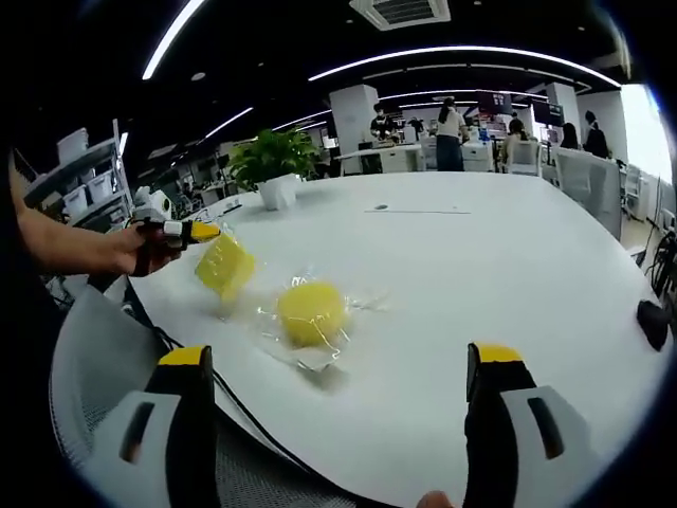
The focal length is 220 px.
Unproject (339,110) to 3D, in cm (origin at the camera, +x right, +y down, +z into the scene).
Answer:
(-2.5, -362.0, 499.4)

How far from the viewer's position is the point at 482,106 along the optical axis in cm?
211.5

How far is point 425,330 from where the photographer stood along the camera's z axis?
22.9cm

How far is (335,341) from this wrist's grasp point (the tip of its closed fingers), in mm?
127

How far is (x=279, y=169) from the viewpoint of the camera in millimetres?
789

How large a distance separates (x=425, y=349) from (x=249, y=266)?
27.7 centimetres

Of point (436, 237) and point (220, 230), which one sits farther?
point (436, 237)

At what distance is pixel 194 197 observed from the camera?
495.4cm

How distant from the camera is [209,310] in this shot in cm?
33.8

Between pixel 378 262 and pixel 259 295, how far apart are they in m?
0.210

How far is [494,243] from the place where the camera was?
34.5 cm

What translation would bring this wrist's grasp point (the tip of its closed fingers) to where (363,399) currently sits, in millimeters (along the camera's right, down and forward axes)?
(10, 83, 44)

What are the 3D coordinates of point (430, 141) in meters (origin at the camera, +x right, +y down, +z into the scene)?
(1.230, -1.483, 2.613)

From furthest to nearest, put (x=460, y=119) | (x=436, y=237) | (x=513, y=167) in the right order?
(x=460, y=119), (x=513, y=167), (x=436, y=237)

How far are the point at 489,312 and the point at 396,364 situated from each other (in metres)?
0.134

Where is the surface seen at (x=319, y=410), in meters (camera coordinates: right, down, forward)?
(-0.019, 0.149, 0.167)

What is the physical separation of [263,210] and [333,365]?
2.712ft

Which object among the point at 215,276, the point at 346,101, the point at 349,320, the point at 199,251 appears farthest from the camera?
the point at 346,101

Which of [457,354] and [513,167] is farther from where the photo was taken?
[513,167]

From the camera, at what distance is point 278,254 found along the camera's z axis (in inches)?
19.12

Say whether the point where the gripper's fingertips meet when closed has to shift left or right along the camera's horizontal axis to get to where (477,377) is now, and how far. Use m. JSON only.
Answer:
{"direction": "right", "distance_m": 0.044}

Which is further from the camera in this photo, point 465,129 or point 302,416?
point 465,129

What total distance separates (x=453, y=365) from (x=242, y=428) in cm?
21.7

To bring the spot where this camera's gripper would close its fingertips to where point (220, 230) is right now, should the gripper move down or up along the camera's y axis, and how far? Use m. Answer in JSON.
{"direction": "up", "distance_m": 0.087}

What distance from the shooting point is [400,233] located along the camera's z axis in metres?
0.460

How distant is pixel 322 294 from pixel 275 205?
685 mm

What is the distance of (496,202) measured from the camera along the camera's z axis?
516 mm
